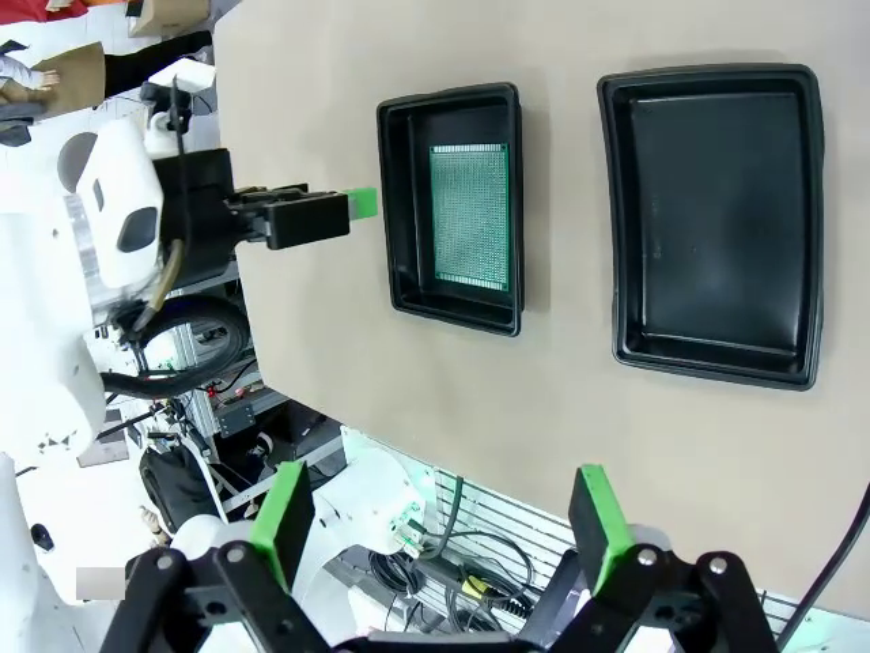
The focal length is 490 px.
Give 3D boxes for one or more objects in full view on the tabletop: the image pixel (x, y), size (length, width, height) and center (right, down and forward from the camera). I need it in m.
1. black plastic tray: [715, 172], [0.189, 0.136, 0.031], [0.174, -0.064, 0.257] m
2. black plastic tray: [408, 127], [0.190, 0.146, 0.030], [0.020, -0.097, 0.388] m

